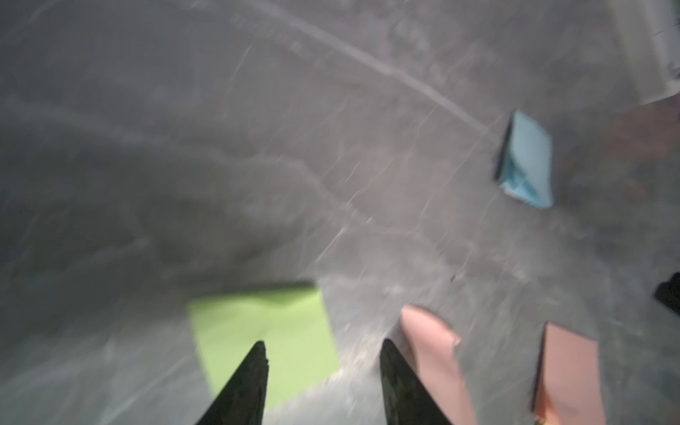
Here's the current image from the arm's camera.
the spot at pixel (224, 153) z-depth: 0.141 metres
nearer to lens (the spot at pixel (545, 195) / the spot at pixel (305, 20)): the spot at pixel (305, 20)
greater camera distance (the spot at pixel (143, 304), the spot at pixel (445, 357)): the spot at pixel (445, 357)
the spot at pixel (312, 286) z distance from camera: 0.154 metres
